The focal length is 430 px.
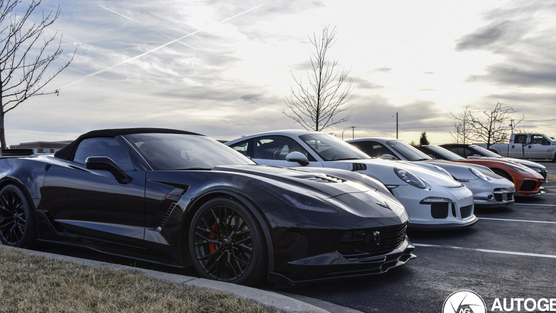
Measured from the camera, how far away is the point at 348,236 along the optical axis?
3046mm

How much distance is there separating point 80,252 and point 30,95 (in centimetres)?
636

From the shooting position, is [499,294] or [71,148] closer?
[499,294]

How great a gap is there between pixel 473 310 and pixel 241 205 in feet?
5.67

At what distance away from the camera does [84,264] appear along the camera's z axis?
3467 mm

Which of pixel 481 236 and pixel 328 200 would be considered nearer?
pixel 328 200

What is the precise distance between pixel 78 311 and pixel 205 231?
3.62ft

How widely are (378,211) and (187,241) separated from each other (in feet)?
5.02

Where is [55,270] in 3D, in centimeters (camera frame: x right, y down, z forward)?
(-171, 88, 330)

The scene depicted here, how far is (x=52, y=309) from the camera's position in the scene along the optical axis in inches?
96.8

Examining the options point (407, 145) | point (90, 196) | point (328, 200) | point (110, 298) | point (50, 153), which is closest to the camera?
point (110, 298)

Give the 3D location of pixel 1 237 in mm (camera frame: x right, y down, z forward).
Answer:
(-3132, 915, 4863)

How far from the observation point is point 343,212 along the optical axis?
3.11 meters

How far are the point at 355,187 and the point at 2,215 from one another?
400 centimetres

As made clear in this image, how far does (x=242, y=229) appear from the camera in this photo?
319cm

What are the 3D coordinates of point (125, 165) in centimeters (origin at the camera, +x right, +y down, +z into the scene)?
(-142, 8, 398)

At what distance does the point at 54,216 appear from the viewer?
433 cm

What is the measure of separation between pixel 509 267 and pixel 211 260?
106 inches

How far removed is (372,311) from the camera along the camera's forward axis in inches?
110

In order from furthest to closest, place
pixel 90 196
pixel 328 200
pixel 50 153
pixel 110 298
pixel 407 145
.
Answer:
pixel 407 145, pixel 50 153, pixel 90 196, pixel 328 200, pixel 110 298

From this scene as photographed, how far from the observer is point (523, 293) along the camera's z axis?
311cm

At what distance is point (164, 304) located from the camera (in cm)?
251

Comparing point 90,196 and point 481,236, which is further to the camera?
point 481,236
